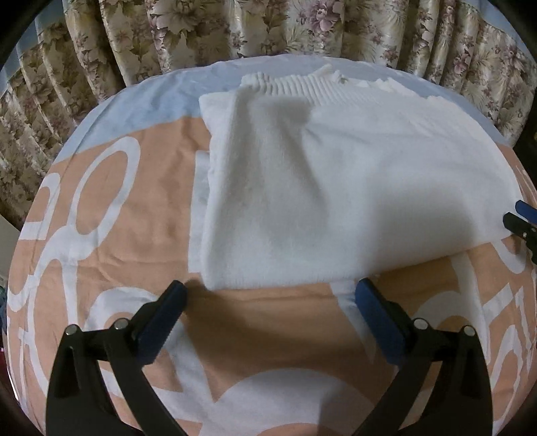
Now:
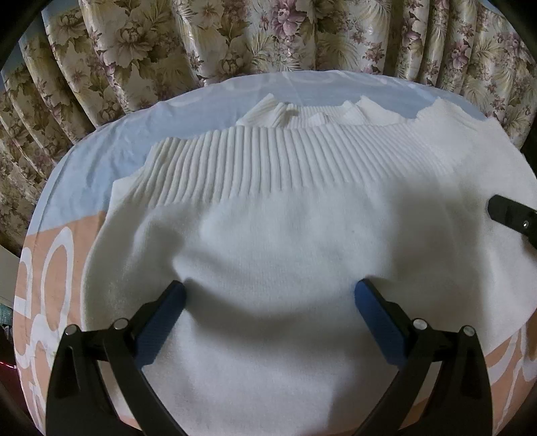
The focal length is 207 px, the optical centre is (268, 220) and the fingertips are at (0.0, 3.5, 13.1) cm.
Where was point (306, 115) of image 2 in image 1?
[353, 82]
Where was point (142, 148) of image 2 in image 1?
[218, 84]
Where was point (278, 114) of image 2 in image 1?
[336, 76]
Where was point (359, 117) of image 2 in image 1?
[390, 89]
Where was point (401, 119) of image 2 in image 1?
[417, 95]
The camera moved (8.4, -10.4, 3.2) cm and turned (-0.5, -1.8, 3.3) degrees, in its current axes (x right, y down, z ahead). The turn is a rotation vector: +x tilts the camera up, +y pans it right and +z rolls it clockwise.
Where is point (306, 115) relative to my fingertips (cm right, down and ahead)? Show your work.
Match in image 1: (353, 82)
Lens distortion: too large to triangulate
Estimated depth ≈ 20.6 cm
Right of the camera ≈ 4.2 cm
Down from the camera ≈ -11.6 cm
From the fingertips = (right, down, depth) - fingertips = (4.2, -11.6, 20.6) - (0.0, 3.5, 13.1) = (4.2, -15.1, 7.5) cm
Between the fingers? no
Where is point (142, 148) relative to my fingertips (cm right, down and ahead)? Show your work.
Match in image 1: (218, 84)
Lens distortion: too large to triangulate
Estimated depth ≈ 22.0 cm
Right of the camera ≈ -16.3 cm
Down from the camera ≈ -9.3 cm
From the fingertips = (right, down, depth) - fingertips = (-16.3, -9.3, 22.0) - (0.0, 3.5, 13.1) = (-16.3, -12.8, 8.9) cm
Between the fingers? no
